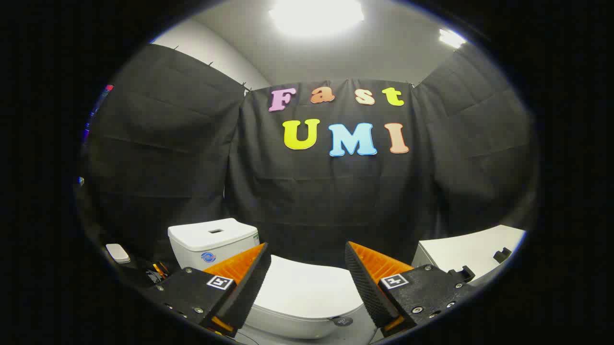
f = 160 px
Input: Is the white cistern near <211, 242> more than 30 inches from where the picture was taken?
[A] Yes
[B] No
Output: [B] No
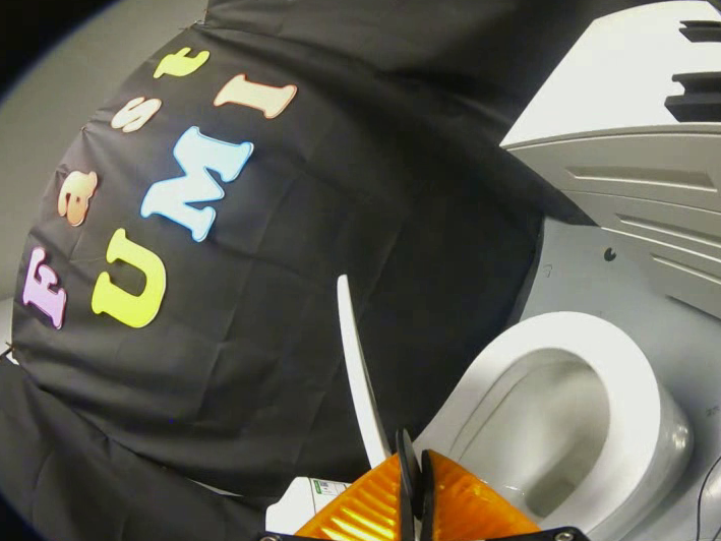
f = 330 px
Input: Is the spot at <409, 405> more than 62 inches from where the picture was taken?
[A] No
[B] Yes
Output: [A] No
